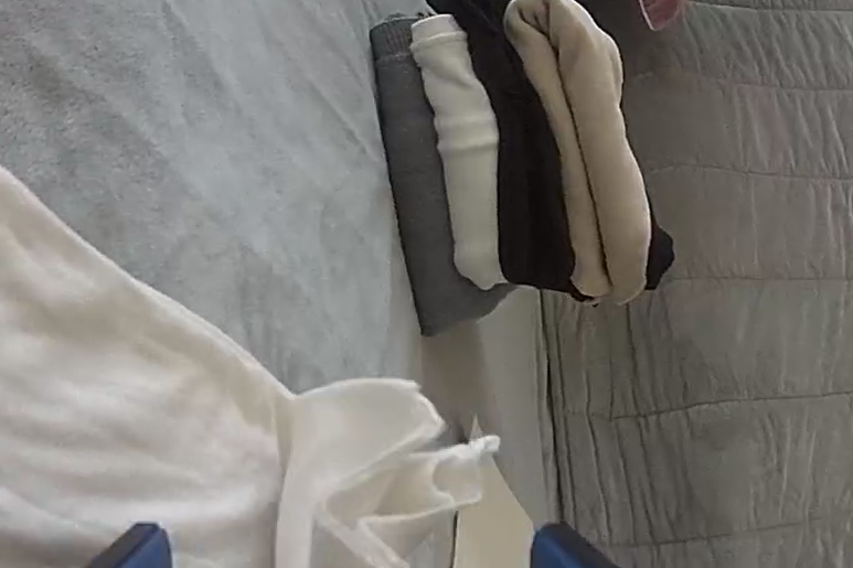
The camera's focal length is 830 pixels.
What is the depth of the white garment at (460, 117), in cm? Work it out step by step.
True span ≈ 16.0 cm
Opposite edges: (439, 14), (494, 285)
Span in pixels = √((494 - 439)² + (285 - 14)²) = 277 px
Depth = focal length × true span / span in pixels = 830 × 16.0 / 277 = 47.9 cm
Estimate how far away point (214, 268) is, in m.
0.230
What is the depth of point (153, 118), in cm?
20.8
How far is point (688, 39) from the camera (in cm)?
96.1
